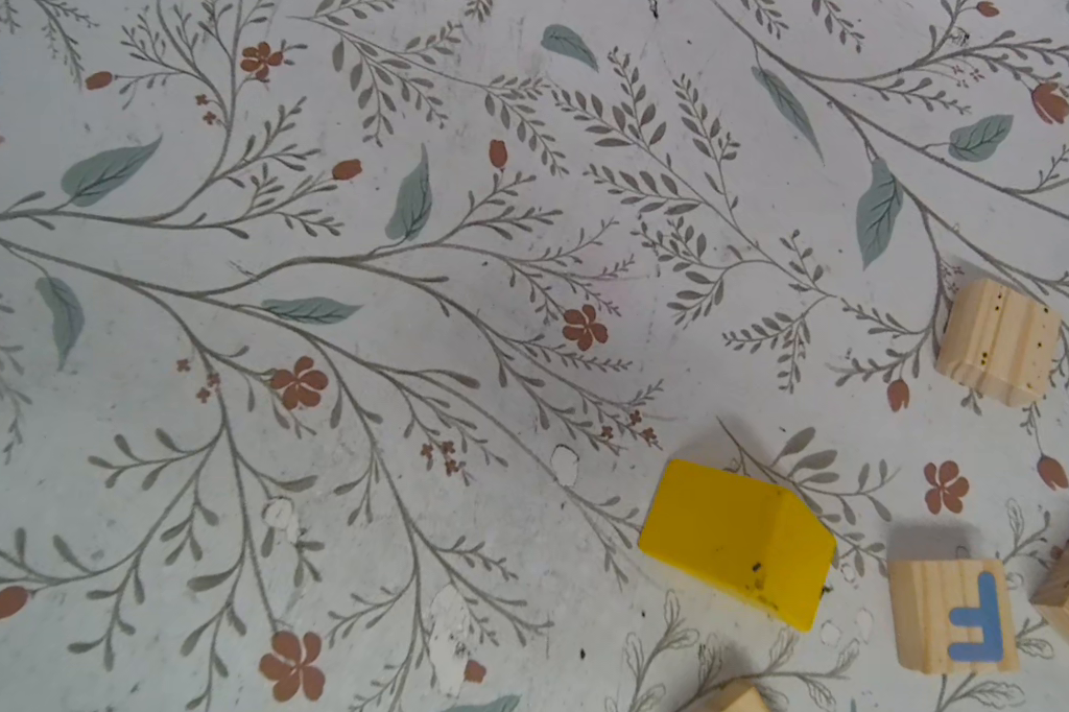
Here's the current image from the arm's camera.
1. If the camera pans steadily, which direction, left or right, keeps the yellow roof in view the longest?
Right
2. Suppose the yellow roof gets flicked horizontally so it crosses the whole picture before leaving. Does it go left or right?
Left
